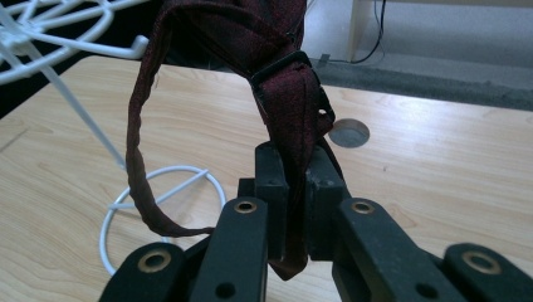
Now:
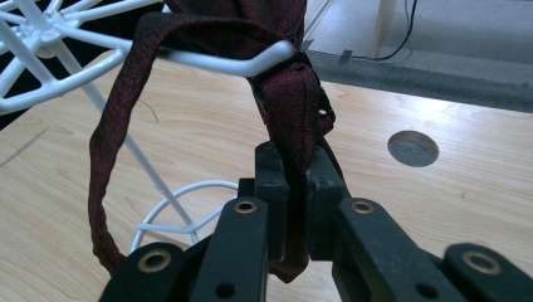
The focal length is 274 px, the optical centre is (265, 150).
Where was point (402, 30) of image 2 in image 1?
[375, 35]
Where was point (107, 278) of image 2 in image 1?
[81, 250]
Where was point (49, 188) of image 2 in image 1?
[30, 179]
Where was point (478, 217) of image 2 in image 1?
[394, 185]
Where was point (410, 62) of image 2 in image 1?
[384, 64]
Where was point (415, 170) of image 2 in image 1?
[348, 151]
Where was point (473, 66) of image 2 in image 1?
[441, 66]
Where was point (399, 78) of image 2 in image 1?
[373, 79]
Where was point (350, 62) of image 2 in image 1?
[327, 65]
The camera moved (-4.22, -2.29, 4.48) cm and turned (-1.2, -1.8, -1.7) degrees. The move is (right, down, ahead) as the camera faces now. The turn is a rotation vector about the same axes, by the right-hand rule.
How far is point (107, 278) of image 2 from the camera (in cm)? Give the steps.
Same point in image 1: (81, 250)
Lens distortion: small
Corrected for the turn = (81, 250) rotated by (1.2, 1.8, 1.7) degrees = (92, 236)
Parallax in y = 236 - 278 = -42 px
Pixels from centre = 236 - 150 = 86 px
Depth = (focal length × move down - pixels from centre × move ahead) / parallax = (274 × (-2.29) - 86 × 4.48) / (-42) = (-627.46 - 385.28) / (-42) = -1012.74 / (-42) = 24.1 cm
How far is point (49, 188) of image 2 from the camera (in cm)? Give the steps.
Same point in image 1: (30, 179)
Lens distortion: small
Corrected for the turn = (30, 179) rotated by (1.2, 1.8, 1.7) degrees = (44, 166)
Parallax in y = 166 - 188 = -22 px
Pixels from centre = 166 - 150 = 16 px
Depth = (focal length × move down - pixels from centre × move ahead) / parallax = (274 × (-2.29) - 16 × 4.48) / (-22) = (-627.46 - 71.68) / (-22) = -699.14 / (-22) = 31.8 cm
